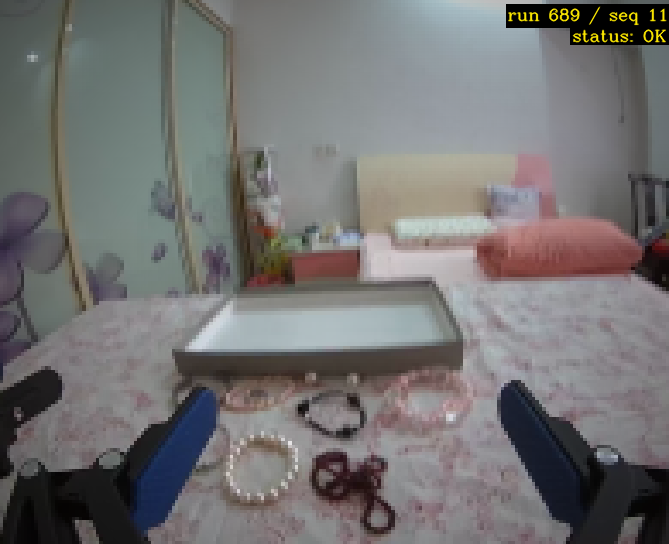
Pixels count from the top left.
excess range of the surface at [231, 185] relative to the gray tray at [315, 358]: 80 inches
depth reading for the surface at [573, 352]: 12 inches
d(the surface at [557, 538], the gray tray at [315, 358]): 11 inches
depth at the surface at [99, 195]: 43 inches
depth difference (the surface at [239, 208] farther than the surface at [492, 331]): 82 inches
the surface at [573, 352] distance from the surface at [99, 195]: 59 inches
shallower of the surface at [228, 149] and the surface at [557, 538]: The surface at [557, 538]
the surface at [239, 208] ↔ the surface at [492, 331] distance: 92 inches
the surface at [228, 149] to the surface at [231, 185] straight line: 11 inches
